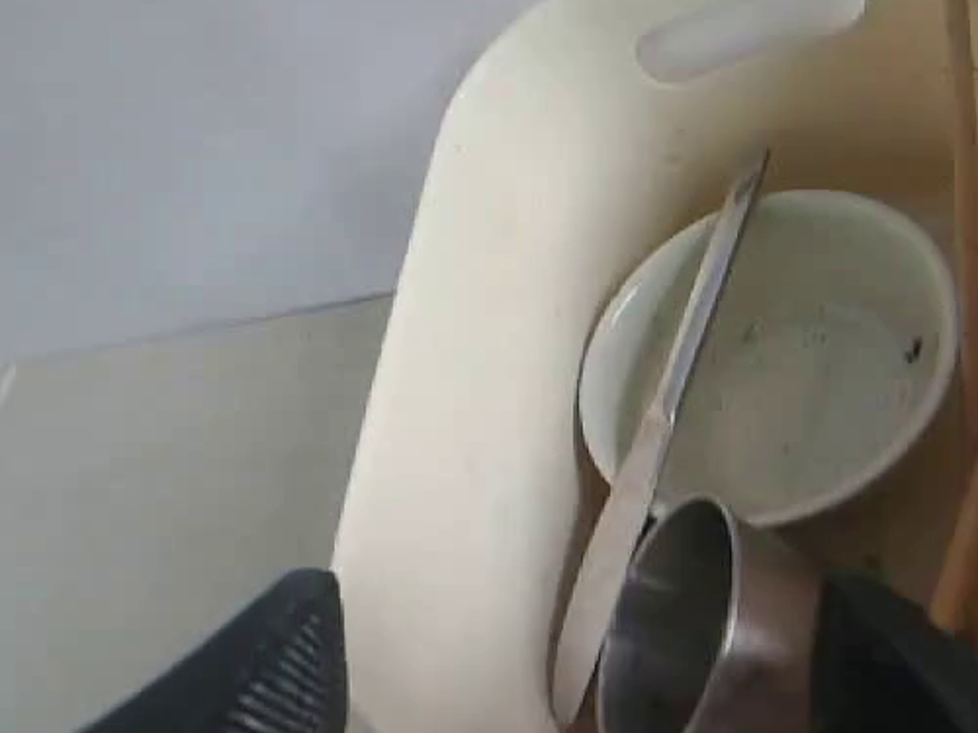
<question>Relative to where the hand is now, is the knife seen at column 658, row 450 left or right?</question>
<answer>Right</answer>
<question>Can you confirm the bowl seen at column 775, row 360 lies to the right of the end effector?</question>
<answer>Yes</answer>
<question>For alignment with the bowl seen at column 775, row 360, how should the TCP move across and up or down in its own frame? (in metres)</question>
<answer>Right 0.08 m; down 0.05 m</answer>
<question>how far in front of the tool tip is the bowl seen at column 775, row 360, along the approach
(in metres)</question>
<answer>0.24 m</answer>
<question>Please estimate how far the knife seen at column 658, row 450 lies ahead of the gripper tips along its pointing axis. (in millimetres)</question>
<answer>201 mm</answer>
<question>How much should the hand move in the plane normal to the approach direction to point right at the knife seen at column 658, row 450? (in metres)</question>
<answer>Right 0.03 m; down 0.07 m</answer>
